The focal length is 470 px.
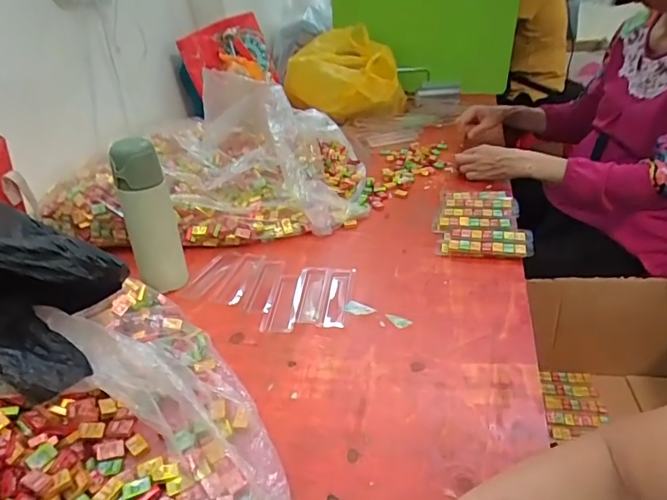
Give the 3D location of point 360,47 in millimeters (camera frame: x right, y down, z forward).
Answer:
(76, -560, 1302)

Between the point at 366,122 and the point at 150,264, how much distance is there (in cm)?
74.7

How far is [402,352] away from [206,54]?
1.077 m

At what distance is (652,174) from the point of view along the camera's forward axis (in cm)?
85.9

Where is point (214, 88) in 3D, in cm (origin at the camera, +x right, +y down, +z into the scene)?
(-26.8, -36.2, 105.6)

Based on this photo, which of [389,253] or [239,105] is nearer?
[389,253]

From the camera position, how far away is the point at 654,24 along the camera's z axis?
39.15 inches

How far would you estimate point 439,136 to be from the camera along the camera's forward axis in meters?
1.282

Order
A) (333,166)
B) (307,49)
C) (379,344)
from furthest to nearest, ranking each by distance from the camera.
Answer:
1. (307,49)
2. (333,166)
3. (379,344)

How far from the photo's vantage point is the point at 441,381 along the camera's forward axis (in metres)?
0.558

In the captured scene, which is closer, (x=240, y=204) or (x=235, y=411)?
(x=235, y=411)

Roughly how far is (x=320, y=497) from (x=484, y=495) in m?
0.158

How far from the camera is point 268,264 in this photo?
2.546 feet

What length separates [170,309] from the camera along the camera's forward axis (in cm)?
67.1

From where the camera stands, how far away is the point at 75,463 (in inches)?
18.47

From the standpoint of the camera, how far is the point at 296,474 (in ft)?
1.522

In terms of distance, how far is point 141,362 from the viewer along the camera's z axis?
0.495 metres

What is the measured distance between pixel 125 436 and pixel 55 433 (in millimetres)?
68

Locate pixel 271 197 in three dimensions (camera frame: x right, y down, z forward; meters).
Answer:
(-0.124, -0.105, 0.940)

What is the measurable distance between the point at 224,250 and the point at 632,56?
0.965 meters

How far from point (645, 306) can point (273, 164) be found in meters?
0.834

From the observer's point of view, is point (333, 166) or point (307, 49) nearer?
point (333, 166)

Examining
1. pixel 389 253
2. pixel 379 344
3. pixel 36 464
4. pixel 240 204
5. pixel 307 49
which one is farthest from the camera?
pixel 307 49
